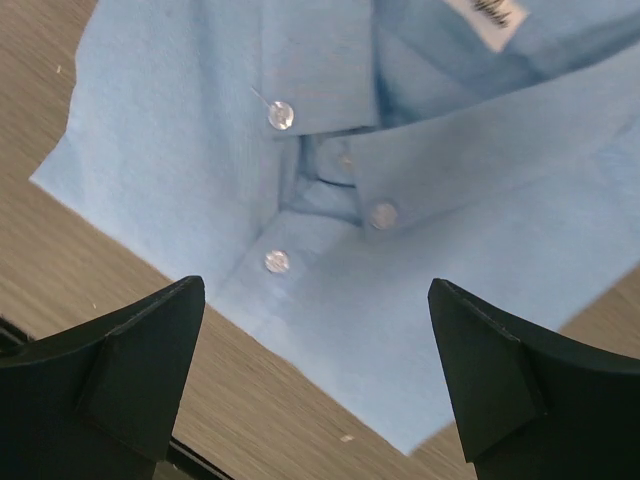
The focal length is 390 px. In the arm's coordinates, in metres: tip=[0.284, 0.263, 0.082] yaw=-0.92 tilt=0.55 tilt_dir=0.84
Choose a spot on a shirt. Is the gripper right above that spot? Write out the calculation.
Shirt: pixel (447, 134)
Spot straight below the gripper: (325, 248)
Gap right in the picture: about 0.051 m
Gap up in the picture: about 0.054 m
Picture right, in the arm's axes = (cos(yaw), sin(yaw)) = (cos(-0.92), sin(-0.92)) = (0.606, -0.796)
Picture up, in the arm's axes = (-sin(yaw), cos(yaw)) = (0.796, 0.606)
Move = gap right * picture right + gap up * picture up = 0.051 * (0.606, -0.796) + 0.054 * (0.796, 0.606) = (0.074, -0.008) m
Goal = tip + move = (0.284, 0.263) + (0.074, -0.008) = (0.358, 0.255) m
Distance to move = sqrt(0.074^2 + (-0.008)^2) = 0.074 m
Lined up (within 0.02 m)? 0.074 >= 0.02, so no
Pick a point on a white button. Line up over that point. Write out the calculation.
White button: pixel (274, 267)
Spot straight below the gripper: (325, 248)
Gap right in the picture: about -0.024 m
Gap up in the picture: about -0.010 m
Picture right, in the arm's axes = (cos(yaw), sin(yaw)) = (cos(-0.92), sin(-0.92)) = (0.606, -0.796)
Picture up, in the arm's axes = (-sin(yaw), cos(yaw)) = (0.796, 0.606)
Move = gap right * picture right + gap up * picture up = -0.024 * (0.606, -0.796) + (-0.010) * (0.796, 0.606) = (-0.023, 0.013) m
Goal = tip + move = (0.284, 0.263) + (-0.023, 0.013) = (0.261, 0.276) m
Distance to move = sqrt((-0.023)^2 + 0.013^2) = 0.026 m
Lined up already (within 0.02 m)? 0.026 >= 0.02, so no
